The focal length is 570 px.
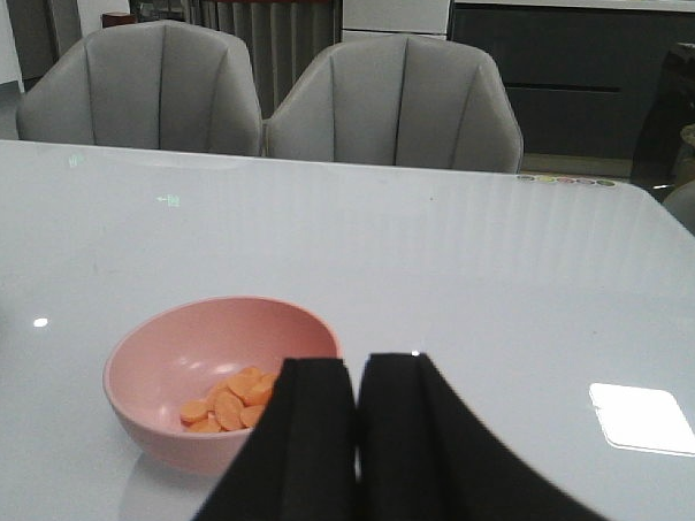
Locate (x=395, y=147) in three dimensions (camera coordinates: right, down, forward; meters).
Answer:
(0.099, -0.233, 1.164)

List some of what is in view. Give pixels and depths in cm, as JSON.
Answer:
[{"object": "bowl", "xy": [174, 349], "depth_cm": 38.5}]

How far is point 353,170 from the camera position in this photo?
0.860 m

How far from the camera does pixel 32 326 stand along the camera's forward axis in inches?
18.40

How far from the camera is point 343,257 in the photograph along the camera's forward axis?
599mm

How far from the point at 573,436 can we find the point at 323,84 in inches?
35.19

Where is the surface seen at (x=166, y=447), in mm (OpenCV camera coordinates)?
(-93, 96, 295)

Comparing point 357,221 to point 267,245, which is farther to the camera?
point 357,221

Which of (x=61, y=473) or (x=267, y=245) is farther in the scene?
(x=267, y=245)

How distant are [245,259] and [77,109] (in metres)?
0.765

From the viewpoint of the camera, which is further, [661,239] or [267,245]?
[661,239]

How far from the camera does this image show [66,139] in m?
1.132

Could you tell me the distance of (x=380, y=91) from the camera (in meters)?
1.140

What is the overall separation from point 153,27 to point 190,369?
1.011 m

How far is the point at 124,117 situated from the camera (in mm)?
1176

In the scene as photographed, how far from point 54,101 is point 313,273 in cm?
83.0

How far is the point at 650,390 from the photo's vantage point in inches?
16.67

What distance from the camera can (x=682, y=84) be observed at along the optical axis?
1.850 m
